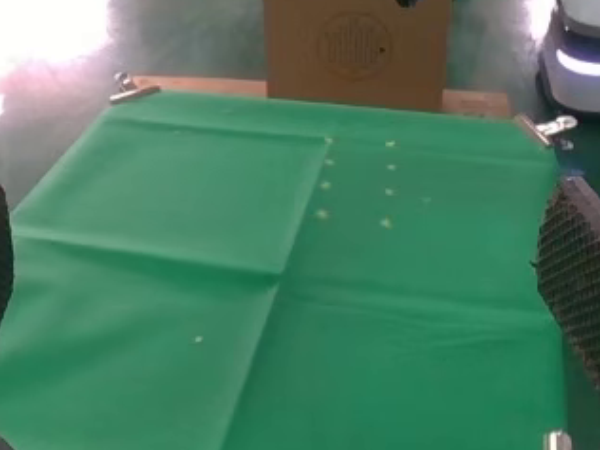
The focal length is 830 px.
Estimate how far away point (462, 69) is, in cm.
254.5
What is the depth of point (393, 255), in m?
0.864
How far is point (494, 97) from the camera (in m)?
2.323
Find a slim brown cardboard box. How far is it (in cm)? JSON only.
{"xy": [356, 48], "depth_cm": 172.7}
